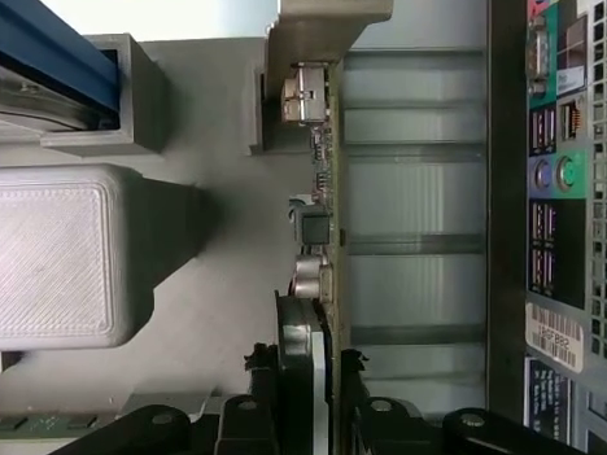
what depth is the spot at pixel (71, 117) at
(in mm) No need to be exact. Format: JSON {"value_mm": 154}
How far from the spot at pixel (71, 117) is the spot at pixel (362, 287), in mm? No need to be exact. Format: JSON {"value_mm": 135}
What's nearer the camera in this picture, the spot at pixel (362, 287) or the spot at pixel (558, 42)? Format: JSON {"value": "spot at pixel (558, 42)"}
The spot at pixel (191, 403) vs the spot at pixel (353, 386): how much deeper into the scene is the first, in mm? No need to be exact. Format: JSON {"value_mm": 77}
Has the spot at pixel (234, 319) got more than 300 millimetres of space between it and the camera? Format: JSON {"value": false}
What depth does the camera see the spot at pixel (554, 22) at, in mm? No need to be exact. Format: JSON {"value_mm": 186}
